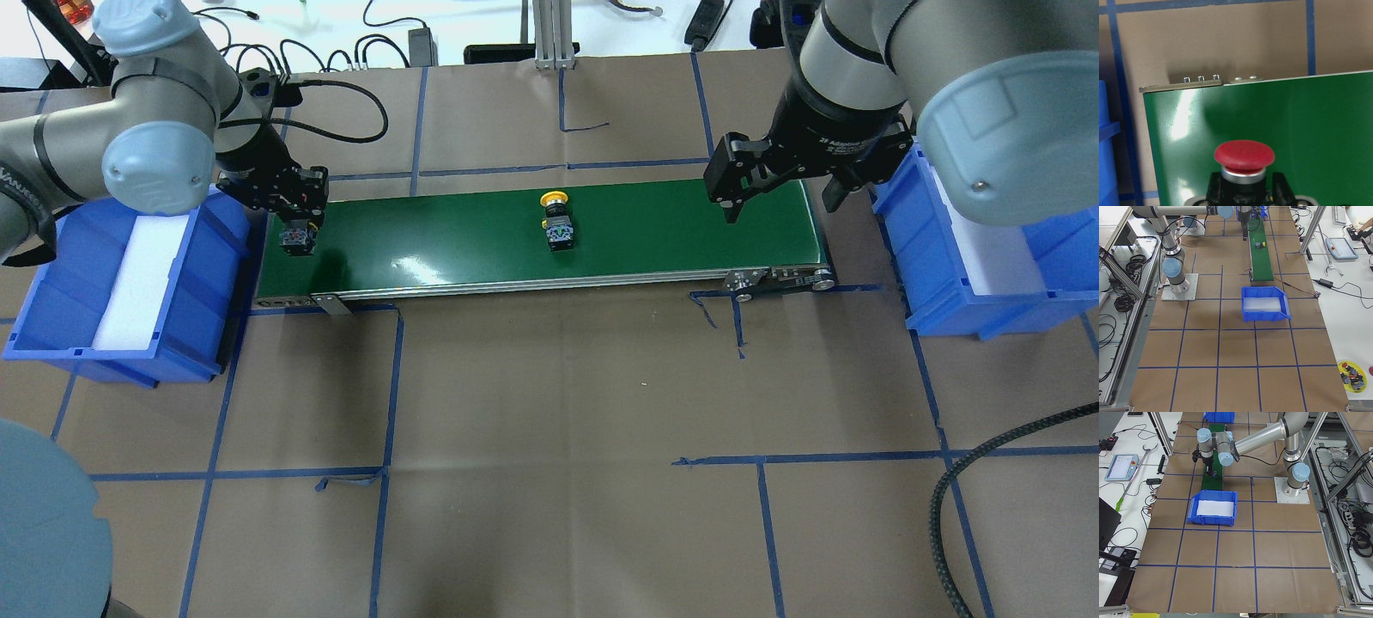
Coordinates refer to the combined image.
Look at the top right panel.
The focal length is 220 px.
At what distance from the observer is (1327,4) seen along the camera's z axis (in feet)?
0.862

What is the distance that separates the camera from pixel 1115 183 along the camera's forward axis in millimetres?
274

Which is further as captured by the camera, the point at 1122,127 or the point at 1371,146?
the point at 1122,127

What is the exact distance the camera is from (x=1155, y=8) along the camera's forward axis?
0.840 feet

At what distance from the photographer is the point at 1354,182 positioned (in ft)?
0.725

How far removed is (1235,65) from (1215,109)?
83 millimetres

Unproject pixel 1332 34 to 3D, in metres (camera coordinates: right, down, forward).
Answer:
(0.117, -0.083, 0.267)

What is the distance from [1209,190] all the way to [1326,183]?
143 millimetres

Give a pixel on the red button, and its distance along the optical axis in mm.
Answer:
(1244, 153), 150 mm

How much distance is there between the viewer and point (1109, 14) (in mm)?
255

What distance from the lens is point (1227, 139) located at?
211 mm

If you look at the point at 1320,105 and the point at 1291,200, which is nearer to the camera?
the point at 1291,200

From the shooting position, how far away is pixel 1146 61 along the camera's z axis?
264 millimetres

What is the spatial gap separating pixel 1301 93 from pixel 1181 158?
0.130 metres

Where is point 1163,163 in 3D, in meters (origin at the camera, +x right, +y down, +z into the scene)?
(-0.071, 0.059, 0.213)

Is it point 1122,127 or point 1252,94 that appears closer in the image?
point 1252,94

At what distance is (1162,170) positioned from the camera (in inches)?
8.42

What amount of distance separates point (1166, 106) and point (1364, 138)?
194 millimetres
